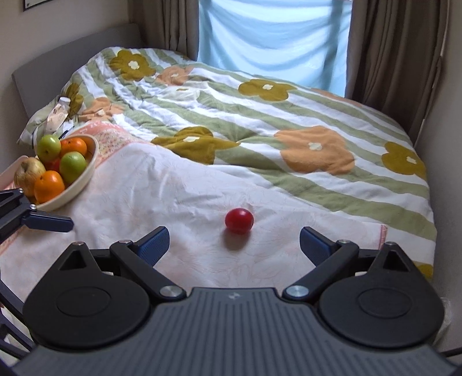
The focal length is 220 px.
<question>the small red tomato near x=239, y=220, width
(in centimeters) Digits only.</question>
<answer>3</answer>
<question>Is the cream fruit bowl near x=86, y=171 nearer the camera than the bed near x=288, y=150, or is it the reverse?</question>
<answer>cream fruit bowl</answer>
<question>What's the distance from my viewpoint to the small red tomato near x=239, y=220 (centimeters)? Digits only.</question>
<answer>24</answer>
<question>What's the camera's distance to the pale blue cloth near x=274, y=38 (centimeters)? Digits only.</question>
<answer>120</answer>
